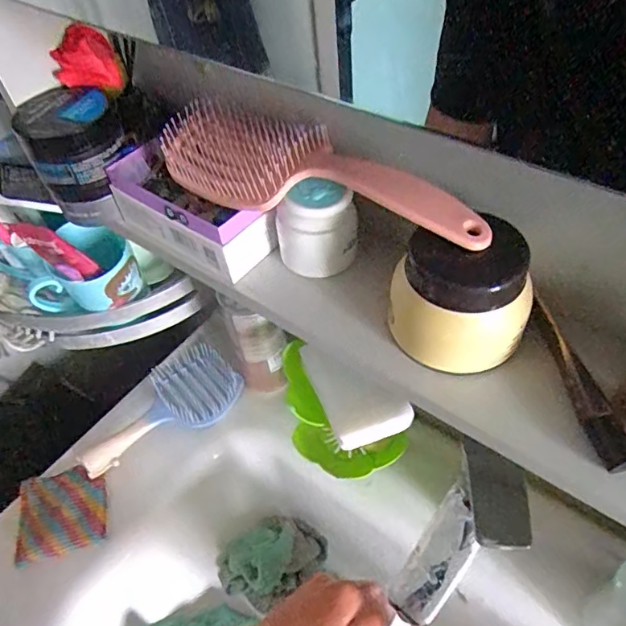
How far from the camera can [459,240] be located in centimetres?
28.7

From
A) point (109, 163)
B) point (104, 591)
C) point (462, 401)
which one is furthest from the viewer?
point (104, 591)

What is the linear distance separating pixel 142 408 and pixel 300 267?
0.326 metres

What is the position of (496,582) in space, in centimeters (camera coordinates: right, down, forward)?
(16.6, 24.3, 47.7)

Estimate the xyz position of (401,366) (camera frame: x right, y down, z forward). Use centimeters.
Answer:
(5.3, 3.2, 31.6)

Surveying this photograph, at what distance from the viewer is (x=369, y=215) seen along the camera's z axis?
0.360 m

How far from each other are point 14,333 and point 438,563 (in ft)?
1.583

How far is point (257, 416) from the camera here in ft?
1.968

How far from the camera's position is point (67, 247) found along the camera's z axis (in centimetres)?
48.9

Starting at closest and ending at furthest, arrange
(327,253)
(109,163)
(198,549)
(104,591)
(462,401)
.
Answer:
(462,401)
(327,253)
(109,163)
(104,591)
(198,549)

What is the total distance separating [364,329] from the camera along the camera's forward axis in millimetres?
343

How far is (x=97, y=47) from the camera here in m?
0.380

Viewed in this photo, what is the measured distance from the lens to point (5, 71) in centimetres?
54.3

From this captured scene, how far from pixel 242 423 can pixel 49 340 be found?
231 mm

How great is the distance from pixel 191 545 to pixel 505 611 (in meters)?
0.321

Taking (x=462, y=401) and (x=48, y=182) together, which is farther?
(x=48, y=182)

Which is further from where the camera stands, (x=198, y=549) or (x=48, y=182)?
(x=198, y=549)

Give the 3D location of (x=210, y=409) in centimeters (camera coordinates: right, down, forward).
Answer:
(-11.6, 10.9, 59.7)

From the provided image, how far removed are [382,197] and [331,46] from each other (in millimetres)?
814

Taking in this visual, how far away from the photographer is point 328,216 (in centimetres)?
33.8

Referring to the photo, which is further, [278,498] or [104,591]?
[278,498]

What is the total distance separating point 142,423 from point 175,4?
495 millimetres

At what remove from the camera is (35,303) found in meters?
0.547
